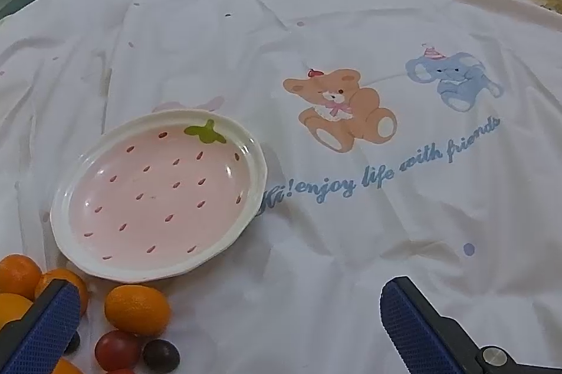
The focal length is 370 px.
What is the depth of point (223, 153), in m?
0.349
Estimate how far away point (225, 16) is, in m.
0.564
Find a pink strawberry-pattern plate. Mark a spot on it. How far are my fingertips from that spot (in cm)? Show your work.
Where the fingertips would meet: pixel (235, 278), depth ≈ 12.9 cm
Pink strawberry-pattern plate: pixel (168, 188), depth ≈ 34.1 cm
Ahead = object depth - fingertip depth = 34.1 - 12.9 = 21.2 cm
Right of the fingertips ≈ -6.0 cm
Down from the fingertips ≈ -2.7 cm
Total distance = √(ahead² + right² + down²) = √(21.2² + (-6.0)² + (-2.7)²) = 22.2 cm
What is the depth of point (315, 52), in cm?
44.9
